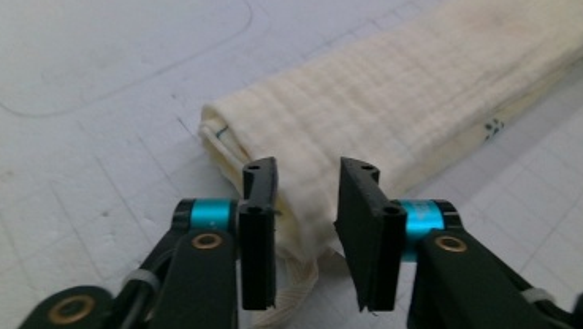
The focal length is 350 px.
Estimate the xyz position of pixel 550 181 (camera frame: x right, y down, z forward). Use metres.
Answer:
(0.123, 0.008, 0.169)

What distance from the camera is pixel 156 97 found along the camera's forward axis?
164 mm

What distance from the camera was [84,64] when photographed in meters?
0.170

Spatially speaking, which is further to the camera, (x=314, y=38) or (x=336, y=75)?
(x=314, y=38)

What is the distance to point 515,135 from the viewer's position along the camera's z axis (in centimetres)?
18.2

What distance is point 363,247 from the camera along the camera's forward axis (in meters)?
0.080

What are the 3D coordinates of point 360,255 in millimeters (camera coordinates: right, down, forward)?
(16, 22, 83)

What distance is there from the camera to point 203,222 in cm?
7.9

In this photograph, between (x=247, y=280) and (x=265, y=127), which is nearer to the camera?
(x=247, y=280)

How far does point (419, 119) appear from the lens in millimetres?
146

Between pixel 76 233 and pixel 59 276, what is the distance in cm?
1.6

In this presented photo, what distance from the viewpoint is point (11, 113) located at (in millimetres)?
148

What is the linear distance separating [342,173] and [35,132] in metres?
0.136

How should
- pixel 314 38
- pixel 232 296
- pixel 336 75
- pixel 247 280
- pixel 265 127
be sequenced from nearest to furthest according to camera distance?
pixel 232 296 → pixel 247 280 → pixel 265 127 → pixel 336 75 → pixel 314 38

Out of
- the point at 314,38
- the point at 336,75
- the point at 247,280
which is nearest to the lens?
the point at 247,280

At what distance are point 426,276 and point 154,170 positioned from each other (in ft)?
0.375

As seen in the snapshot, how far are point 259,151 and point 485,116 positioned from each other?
0.384 ft

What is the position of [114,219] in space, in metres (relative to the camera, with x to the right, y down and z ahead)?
(-0.068, 0.021, 0.129)

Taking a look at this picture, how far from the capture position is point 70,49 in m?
0.174

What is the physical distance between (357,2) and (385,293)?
0.670ft

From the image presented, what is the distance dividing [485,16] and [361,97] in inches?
4.07

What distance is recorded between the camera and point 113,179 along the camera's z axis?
13.8 centimetres

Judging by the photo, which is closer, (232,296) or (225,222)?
(232,296)
